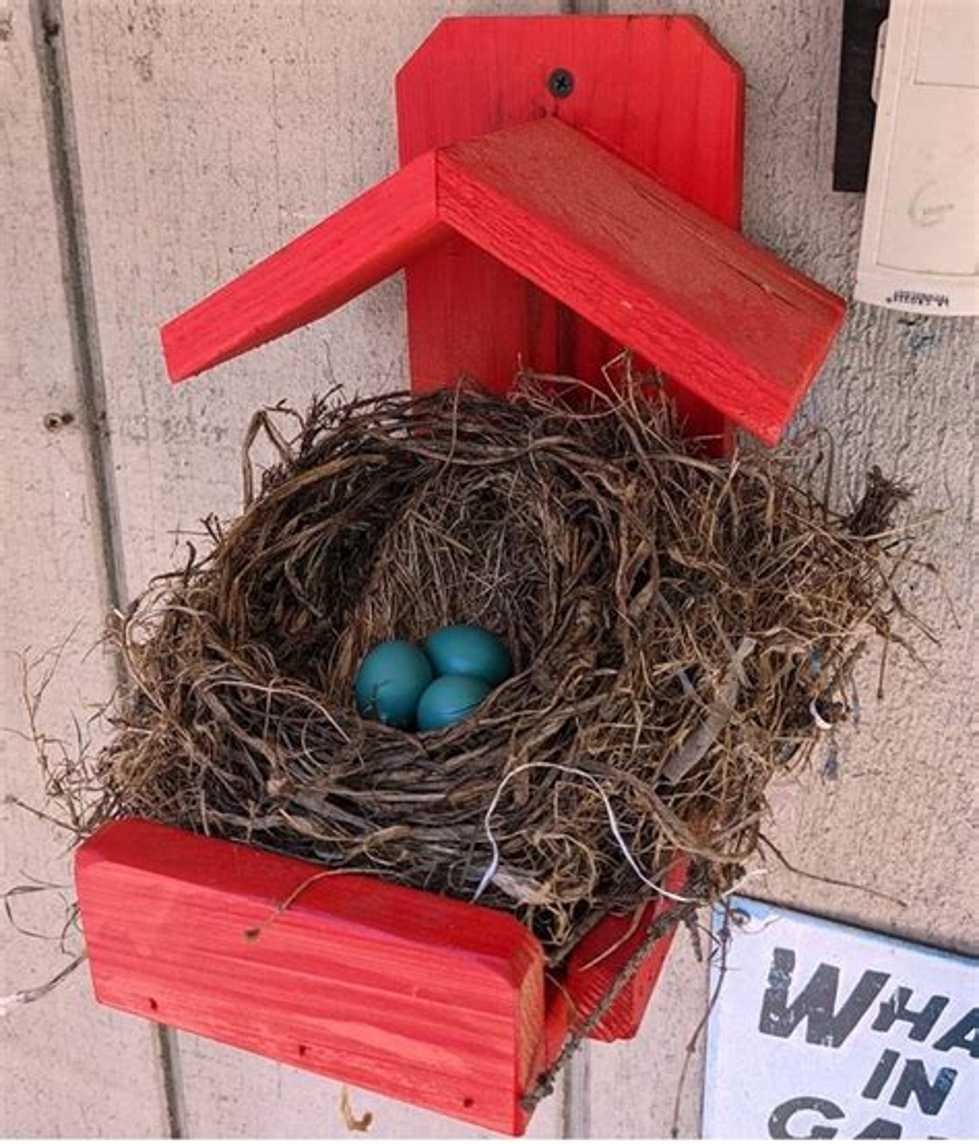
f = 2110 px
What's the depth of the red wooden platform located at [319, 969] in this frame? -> Depth: 56.6 centimeters.
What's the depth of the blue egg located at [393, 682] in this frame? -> Depth: 64.8 centimeters.
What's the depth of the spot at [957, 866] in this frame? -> Depth: 73.3 centimeters.
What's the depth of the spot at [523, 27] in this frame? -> Depth: 65.7 centimeters.
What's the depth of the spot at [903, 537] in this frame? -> Depth: 68.7 centimeters.
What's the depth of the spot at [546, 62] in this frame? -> Depth: 65.6 centimeters.
